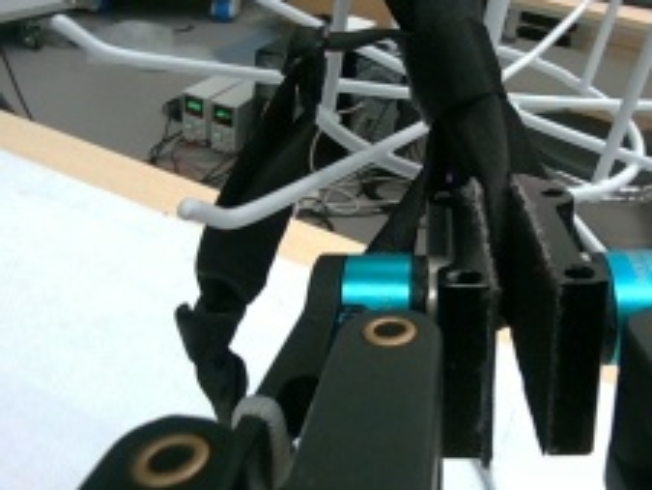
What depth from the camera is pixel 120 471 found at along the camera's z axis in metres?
0.058

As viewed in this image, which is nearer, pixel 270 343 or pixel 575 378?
pixel 575 378

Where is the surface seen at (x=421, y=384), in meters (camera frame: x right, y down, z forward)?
(0.010, 0.014, 0.062)

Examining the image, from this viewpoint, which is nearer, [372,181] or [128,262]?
[128,262]

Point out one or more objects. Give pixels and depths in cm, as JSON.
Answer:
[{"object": "black strap", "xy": [453, 36], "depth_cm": 9.9}]

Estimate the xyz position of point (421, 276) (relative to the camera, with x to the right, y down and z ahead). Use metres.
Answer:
(0.013, 0.004, 0.086)

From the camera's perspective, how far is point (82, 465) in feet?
0.998

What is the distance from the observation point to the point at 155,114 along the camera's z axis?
1968 mm

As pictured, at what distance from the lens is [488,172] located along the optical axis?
10.3cm

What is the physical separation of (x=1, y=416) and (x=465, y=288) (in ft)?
1.000

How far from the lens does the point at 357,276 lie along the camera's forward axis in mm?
88

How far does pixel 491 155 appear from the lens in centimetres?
10.4

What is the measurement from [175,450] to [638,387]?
0.155 feet

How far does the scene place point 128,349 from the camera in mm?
362

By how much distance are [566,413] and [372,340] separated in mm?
32

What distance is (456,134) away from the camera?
10.4 centimetres

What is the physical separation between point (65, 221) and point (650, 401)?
44.0 centimetres

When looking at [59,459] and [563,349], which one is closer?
[563,349]
